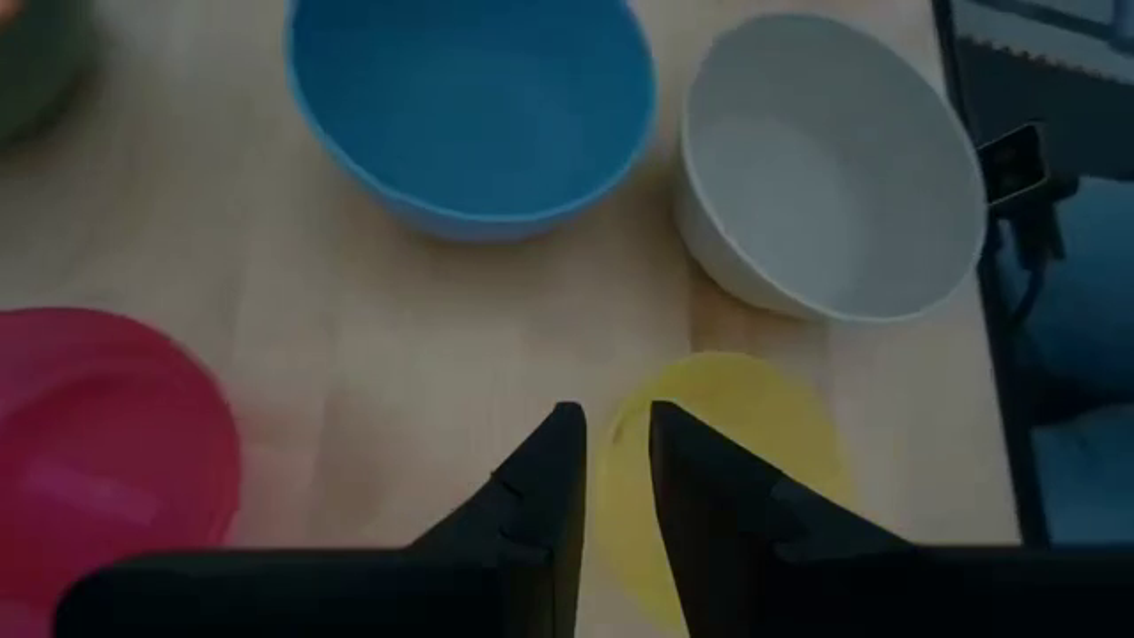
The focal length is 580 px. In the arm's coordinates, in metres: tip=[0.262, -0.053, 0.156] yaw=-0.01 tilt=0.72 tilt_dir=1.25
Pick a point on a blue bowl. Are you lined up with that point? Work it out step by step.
Blue bowl: pixel (479, 105)
Where the gripper would land if lowered vertically: (501, 481)
Error right in the image ≈ -0.022 m
Error up in the image ≈ 0.191 m
Image right, in the arm's axes = (cos(yaw), sin(yaw)) = (cos(-0.01), sin(-0.01)) = (1.000, -0.010)
Image up, in the arm's axes = (-sin(yaw), cos(yaw)) = (0.010, 1.000)
Move = error right · image right + error up · image up = -0.022 · (1.000, -0.010) + 0.191 · (0.010, 1.000) = (-0.020, 0.191) m
Target = tip + move = (0.262, -0.053) + (-0.020, 0.191) = (0.242, 0.138) m
Distance to move = √((-0.020)² + 0.191²) = 0.192 m
Lined up (within 0.02 m)? 0.192 ≥ 0.02, so no
